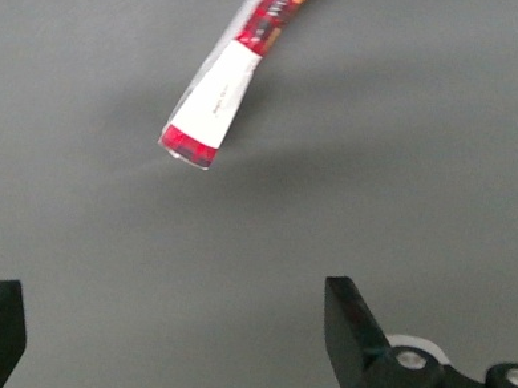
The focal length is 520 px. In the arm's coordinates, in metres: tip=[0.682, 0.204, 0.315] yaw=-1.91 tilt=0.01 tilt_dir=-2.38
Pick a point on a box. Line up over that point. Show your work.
Box: at (266, 29)
Going straight down, the gripper lands at: (187, 142)
Error right in the picture ≈ 0.055 m
Error up in the picture ≈ 0.079 m
Picture right, in the arm's axes = (cos(yaw), sin(yaw)) = (cos(-1.91), sin(-1.91)) = (-0.333, -0.943)
Picture up, in the arm's axes = (-sin(yaw), cos(yaw)) = (0.943, -0.333)
Move = error right × picture right + error up × picture up = 0.055 × (-0.333, -0.943) + 0.079 × (0.943, -0.333) = (0.056, -0.078) m
Target = tip + move = (0.682, 0.204) + (0.056, -0.078) = (0.738, 0.126) m
Distance to move = √(0.056² + (-0.078)²) = 0.096 m
Lined up before the move (within 0.02 m)? 0.096 ≥ 0.02, so no
